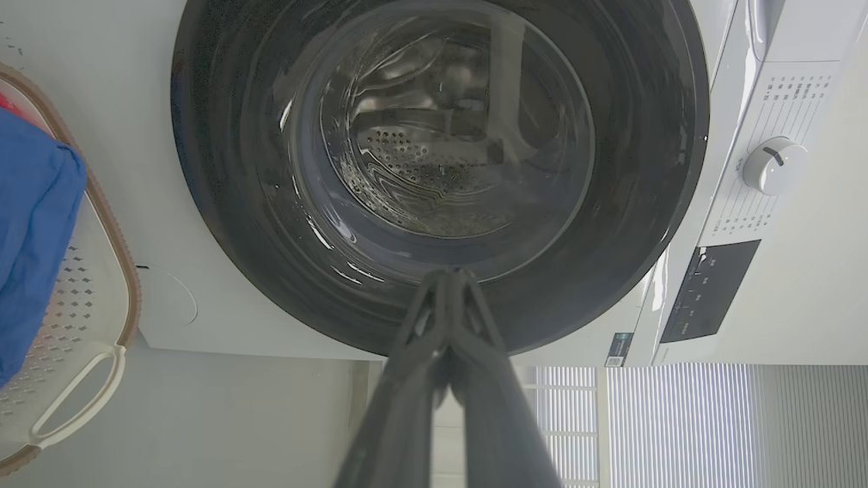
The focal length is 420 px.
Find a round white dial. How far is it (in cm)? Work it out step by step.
Position in the image: (775, 164)
Edge pixels: (760, 190), (789, 139)
Size in pixels = √((789 − 760)² + (190 − 139)²) = 59 px
Actual size ≈ 5.8 cm
Distance = focal length × actual size / size in pixels = 420 × 5.8 / 59 = 41.3 cm
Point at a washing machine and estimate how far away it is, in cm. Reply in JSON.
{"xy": [358, 124], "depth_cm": 46.0}
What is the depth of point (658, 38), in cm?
34.1
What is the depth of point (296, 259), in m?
0.474
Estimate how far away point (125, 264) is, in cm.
44.6
